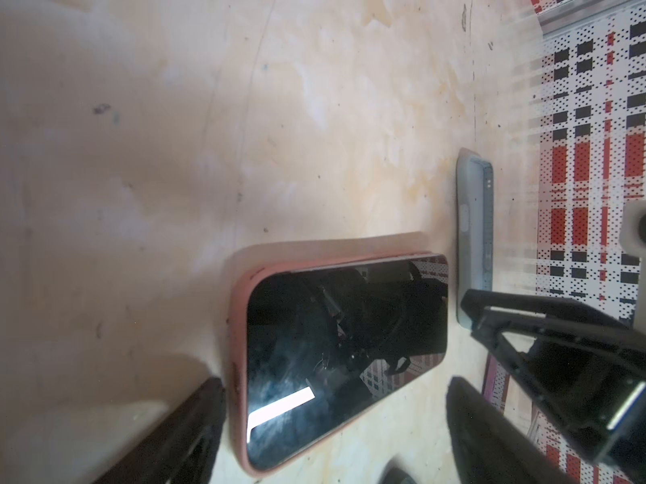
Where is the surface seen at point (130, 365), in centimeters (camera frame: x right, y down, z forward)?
(-5.6, 3.4, 8.2)

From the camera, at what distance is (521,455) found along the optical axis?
0.060 m

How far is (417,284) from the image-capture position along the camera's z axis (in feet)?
0.545

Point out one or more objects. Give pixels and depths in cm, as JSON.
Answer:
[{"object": "phone", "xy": [343, 344], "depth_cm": 12.6}, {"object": "table", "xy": [151, 147], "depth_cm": 8.4}, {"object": "pink case", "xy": [238, 335], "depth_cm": 9.8}]

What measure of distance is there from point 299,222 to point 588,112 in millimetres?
656

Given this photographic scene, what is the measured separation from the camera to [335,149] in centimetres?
13.4

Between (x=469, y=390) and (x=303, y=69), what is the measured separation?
13.1 centimetres

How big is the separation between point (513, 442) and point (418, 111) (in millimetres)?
180

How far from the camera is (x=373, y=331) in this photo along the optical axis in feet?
0.459

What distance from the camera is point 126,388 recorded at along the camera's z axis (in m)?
0.082

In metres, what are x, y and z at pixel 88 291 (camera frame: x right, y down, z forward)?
(-0.062, 0.012, 0.076)

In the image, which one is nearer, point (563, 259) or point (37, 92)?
point (37, 92)

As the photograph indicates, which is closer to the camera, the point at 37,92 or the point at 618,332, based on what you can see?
the point at 37,92

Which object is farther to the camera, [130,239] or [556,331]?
[556,331]

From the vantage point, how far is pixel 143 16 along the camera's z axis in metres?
0.081

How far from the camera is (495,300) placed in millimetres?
189

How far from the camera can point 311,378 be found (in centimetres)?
11.4

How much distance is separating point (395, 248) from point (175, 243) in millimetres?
127
